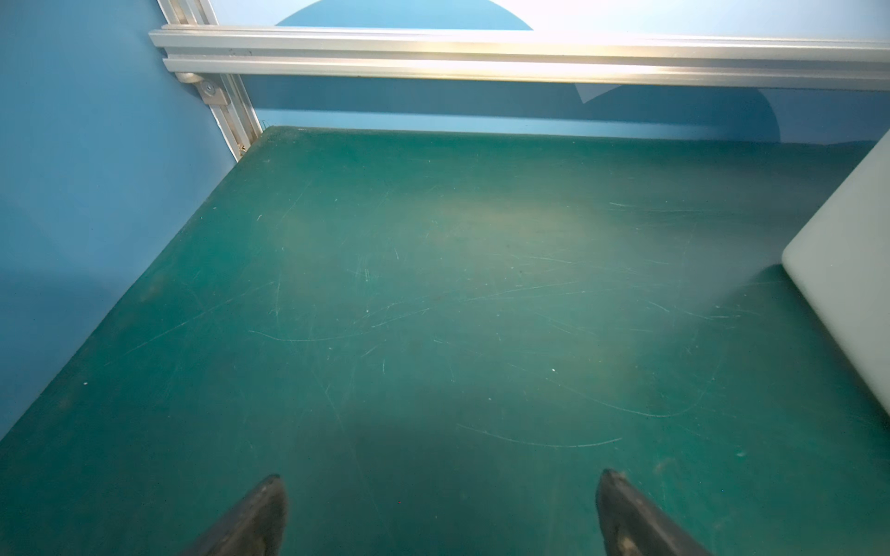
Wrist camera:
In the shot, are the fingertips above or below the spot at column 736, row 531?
above

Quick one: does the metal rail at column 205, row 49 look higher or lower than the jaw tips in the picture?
higher

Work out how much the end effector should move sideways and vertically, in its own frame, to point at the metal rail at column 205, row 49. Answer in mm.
213 millimetres to the left, then 149 millimetres up

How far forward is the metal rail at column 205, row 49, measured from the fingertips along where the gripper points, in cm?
29.6 centimetres

